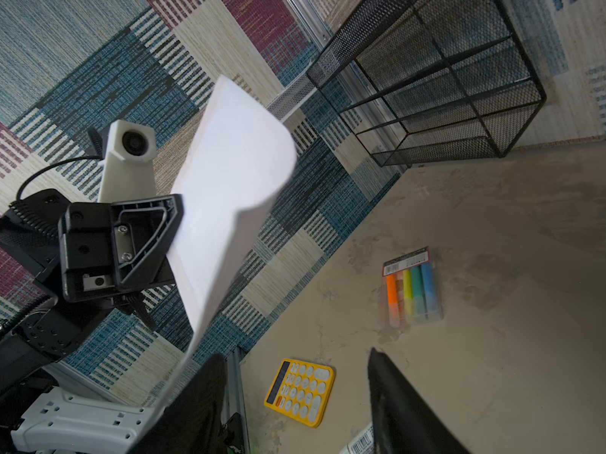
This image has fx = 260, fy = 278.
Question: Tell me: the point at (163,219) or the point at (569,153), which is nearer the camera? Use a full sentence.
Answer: In the comparison between the point at (163,219) and the point at (569,153), the closer to the camera is the point at (163,219).

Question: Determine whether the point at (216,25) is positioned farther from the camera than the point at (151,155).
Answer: yes

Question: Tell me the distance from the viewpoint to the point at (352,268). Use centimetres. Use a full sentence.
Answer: By my estimate, the point at (352,268) is 62.0 cm from the camera.

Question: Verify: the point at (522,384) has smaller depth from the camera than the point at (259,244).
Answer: yes

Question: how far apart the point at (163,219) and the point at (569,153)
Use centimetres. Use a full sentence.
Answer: The distance from the point at (163,219) to the point at (569,153) is 58.7 cm.

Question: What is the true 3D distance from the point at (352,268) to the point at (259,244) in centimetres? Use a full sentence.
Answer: The point at (259,244) lies at a distance from the point at (352,268) of about 27.1 cm.

